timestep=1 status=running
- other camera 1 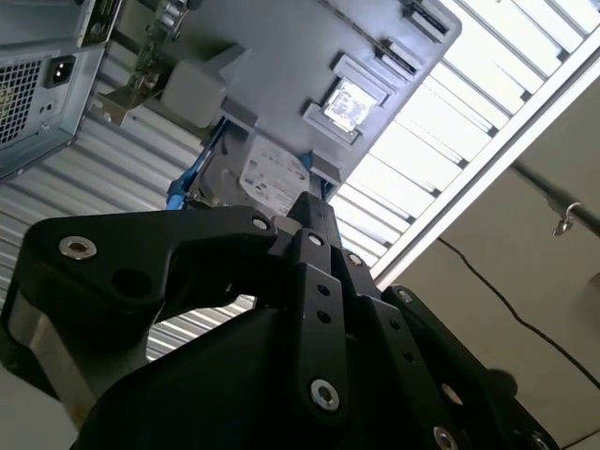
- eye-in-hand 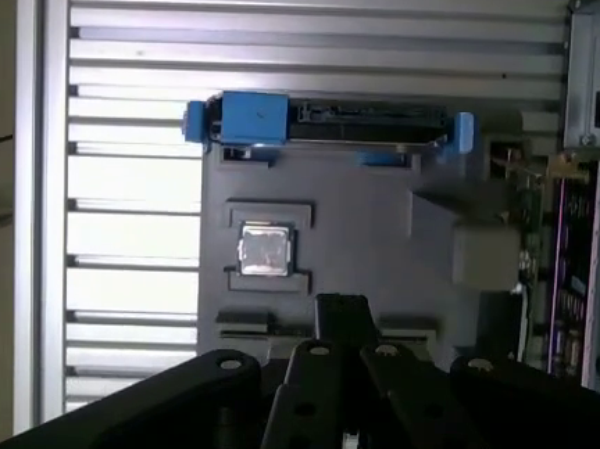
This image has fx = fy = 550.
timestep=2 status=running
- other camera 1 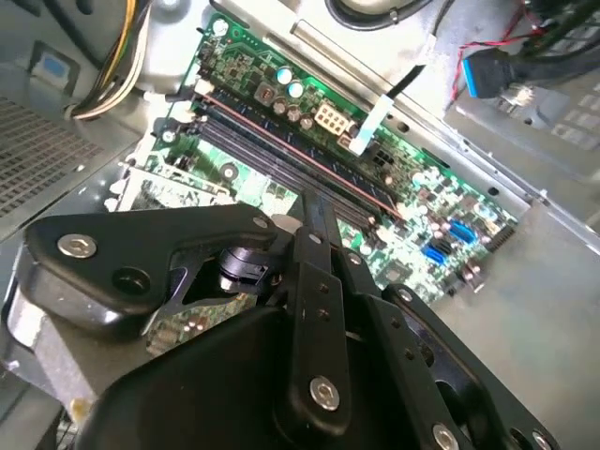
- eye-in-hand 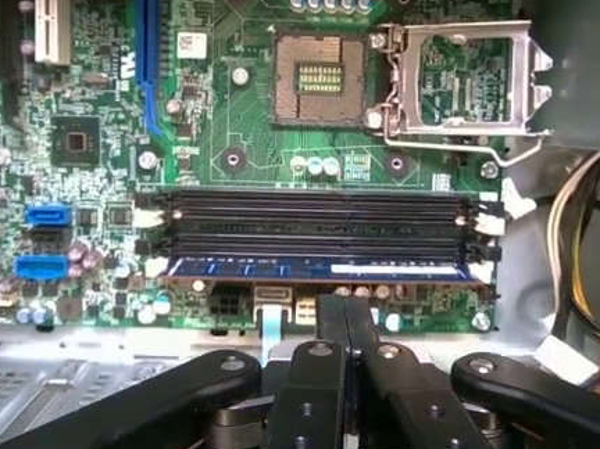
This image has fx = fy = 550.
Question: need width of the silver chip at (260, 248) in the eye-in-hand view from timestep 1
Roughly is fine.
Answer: 4 centimetres, roughly.

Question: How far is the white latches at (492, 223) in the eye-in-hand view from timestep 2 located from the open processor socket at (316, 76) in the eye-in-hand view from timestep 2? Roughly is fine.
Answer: 10 centimetres or so.

